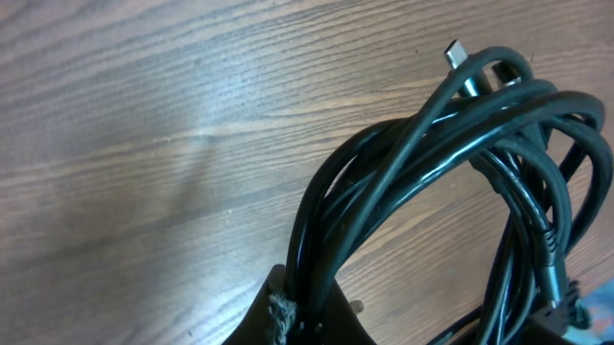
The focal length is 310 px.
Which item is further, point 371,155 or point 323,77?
point 323,77

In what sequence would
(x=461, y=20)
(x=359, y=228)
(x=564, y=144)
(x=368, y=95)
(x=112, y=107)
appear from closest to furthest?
1. (x=359, y=228)
2. (x=112, y=107)
3. (x=368, y=95)
4. (x=461, y=20)
5. (x=564, y=144)

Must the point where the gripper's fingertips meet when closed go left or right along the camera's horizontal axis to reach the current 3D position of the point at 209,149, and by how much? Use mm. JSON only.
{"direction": "left", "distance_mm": 92}

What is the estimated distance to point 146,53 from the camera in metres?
0.27

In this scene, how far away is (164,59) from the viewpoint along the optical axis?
0.27 metres

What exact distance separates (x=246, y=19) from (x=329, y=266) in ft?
0.92

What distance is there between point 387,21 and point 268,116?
0.17m

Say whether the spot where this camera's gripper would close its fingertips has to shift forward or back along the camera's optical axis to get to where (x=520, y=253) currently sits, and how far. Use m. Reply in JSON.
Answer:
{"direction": "forward", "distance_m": 0.023}

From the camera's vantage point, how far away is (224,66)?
0.950 ft

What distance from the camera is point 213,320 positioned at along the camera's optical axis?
0.31 metres

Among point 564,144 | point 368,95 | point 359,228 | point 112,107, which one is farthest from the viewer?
point 564,144

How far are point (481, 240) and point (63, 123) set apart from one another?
19.68 inches

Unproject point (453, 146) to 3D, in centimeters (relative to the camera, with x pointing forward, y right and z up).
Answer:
(7.5, 3.5, 0.7)

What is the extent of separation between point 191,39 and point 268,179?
0.15m

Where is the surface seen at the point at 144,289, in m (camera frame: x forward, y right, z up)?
(0.285, -0.151, -0.108)

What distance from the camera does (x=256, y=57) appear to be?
299 mm

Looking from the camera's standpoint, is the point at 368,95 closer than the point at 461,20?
Yes

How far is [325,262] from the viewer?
7.5cm

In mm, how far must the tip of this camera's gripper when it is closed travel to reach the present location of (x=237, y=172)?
223

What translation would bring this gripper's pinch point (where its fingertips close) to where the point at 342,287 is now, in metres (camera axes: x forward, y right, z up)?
(0.268, 0.042, -0.099)

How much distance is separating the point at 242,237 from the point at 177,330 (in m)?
0.11

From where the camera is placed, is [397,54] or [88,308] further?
[397,54]

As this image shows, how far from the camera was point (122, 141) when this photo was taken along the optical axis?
26.6 centimetres

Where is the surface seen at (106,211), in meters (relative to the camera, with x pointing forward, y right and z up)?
(0.267, -0.174, -0.033)

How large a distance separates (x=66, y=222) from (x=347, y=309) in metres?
0.28

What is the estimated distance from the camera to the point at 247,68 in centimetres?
29.7

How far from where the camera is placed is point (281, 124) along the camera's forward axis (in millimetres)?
316
